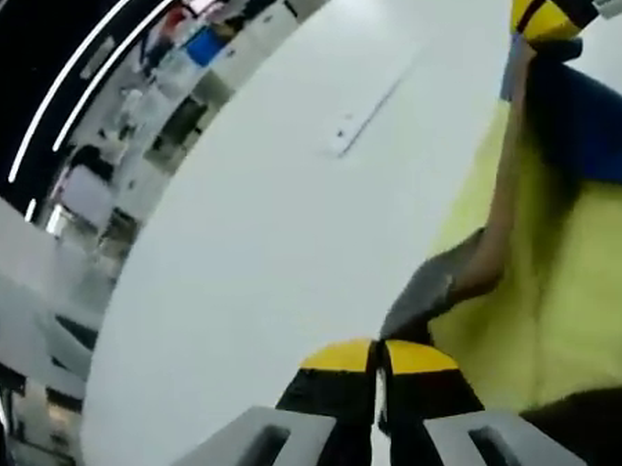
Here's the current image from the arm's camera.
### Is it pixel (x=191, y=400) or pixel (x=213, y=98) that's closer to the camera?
Pixel (x=191, y=400) is closer to the camera.

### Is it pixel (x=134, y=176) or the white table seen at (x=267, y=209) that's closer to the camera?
The white table seen at (x=267, y=209) is closer to the camera.

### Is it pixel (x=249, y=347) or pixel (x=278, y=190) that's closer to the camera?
Pixel (x=249, y=347) is closer to the camera.

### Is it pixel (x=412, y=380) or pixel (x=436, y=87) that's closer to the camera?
Pixel (x=412, y=380) is closer to the camera.

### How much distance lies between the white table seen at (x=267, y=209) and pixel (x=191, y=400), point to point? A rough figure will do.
~29 centimeters

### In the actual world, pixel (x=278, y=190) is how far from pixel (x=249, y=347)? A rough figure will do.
21 centimeters

